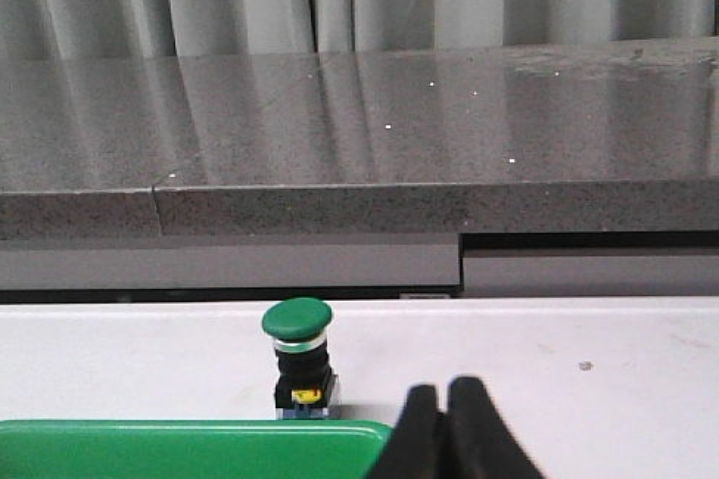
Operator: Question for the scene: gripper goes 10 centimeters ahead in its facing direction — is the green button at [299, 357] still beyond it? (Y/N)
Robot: Y
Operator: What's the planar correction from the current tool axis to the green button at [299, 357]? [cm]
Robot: Left: 8.0 centimeters, then down: 12.8 centimeters
